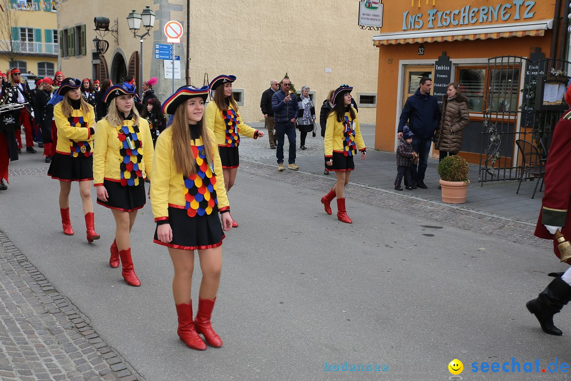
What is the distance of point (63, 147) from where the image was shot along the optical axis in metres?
6.98

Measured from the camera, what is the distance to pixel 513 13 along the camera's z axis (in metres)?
12.1

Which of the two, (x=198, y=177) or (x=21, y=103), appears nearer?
(x=198, y=177)

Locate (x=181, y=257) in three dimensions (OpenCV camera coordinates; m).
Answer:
(-0.69, 0.45, 3.89)

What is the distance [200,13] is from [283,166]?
499 inches

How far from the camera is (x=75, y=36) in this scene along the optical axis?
3112 cm

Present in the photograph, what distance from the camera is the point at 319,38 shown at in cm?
2667

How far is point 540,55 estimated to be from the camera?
38.3ft

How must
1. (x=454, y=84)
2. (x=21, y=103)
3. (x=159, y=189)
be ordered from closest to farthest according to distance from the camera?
(x=159, y=189)
(x=454, y=84)
(x=21, y=103)

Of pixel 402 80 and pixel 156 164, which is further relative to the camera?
pixel 402 80

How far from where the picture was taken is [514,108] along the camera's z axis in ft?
41.4

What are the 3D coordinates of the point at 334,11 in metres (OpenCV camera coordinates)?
(2.23, -8.14, 26.78)

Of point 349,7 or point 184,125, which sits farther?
point 349,7

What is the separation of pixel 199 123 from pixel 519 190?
7.79 m

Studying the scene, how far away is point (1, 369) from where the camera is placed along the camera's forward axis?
3.69m

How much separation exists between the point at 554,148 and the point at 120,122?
3680 millimetres

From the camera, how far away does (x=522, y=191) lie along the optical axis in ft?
33.2

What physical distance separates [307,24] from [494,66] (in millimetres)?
14807

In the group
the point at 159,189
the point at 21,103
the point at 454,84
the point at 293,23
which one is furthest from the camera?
the point at 293,23

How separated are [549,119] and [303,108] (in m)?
7.30

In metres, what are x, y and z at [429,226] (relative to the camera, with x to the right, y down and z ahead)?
(1.94, 0.49, 7.91)

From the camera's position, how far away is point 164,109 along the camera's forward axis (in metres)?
3.87

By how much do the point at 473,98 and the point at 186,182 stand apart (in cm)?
1085
